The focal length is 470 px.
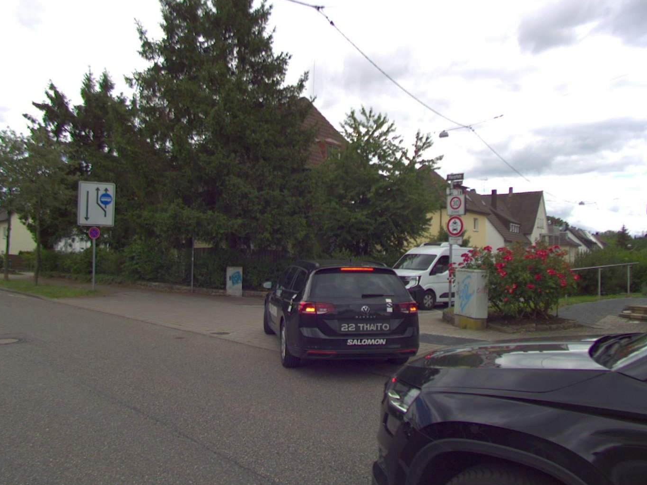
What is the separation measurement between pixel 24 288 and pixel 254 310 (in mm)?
10997

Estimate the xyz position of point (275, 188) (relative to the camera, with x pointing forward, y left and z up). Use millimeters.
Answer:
(17741, 1809, 1966)

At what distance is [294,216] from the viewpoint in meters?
18.9

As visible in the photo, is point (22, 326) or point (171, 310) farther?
point (171, 310)

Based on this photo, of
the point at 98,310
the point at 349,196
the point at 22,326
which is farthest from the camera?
the point at 349,196

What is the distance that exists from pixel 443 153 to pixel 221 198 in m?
12.9

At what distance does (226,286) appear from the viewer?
721 inches

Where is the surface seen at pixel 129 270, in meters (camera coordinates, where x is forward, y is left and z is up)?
(20.60, 8.66, -1.23)

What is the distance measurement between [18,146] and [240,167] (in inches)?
433

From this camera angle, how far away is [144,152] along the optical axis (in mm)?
18528

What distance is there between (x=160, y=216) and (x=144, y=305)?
4.27m

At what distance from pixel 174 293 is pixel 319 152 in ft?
50.6

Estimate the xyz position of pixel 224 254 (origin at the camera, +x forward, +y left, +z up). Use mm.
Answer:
(18468, 3929, -443)

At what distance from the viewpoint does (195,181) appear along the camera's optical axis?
65.6ft

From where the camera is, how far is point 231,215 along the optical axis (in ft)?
58.9

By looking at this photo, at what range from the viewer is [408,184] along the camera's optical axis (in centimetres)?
2406

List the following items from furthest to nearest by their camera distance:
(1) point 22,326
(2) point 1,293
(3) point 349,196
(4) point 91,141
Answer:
(4) point 91,141, (3) point 349,196, (2) point 1,293, (1) point 22,326

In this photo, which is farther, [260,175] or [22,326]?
[260,175]

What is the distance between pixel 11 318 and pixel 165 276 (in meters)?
8.93

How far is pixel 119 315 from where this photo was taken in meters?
11.5

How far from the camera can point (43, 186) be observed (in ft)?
68.0

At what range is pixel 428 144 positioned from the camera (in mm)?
25579
